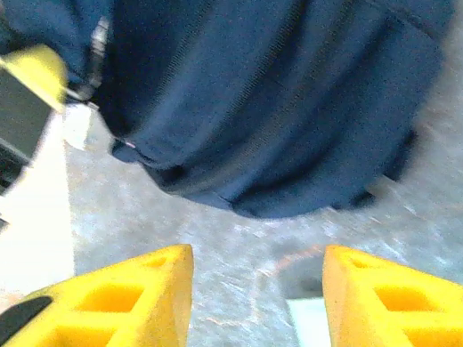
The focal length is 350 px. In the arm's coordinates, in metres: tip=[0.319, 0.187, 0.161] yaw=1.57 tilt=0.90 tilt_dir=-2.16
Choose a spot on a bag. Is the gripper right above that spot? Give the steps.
Bag: pixel (271, 64)
Spot straight below the gripper: (446, 192)
Error right in the image ≈ -0.063 m
Error up in the image ≈ 0.070 m
Image right, in the arm's axes = (cos(yaw), sin(yaw)) = (cos(1.57), sin(1.57)) = (0.001, 1.000)
Image up, in the arm's axes = (-sin(yaw), cos(yaw)) = (-1.000, 0.001)
Move = error right * image right + error up * image up = -0.063 * (0.001, 1.000) + 0.070 * (-1.000, 0.001) = (-0.070, -0.063) m
Target = tip + move = (0.319, 0.187) + (-0.070, -0.063) = (0.249, 0.124) m
Distance to move = sqrt((-0.070)^2 + (-0.063)^2) = 0.094 m
Lined up (within 0.02 m)? 0.094 >= 0.02, so no
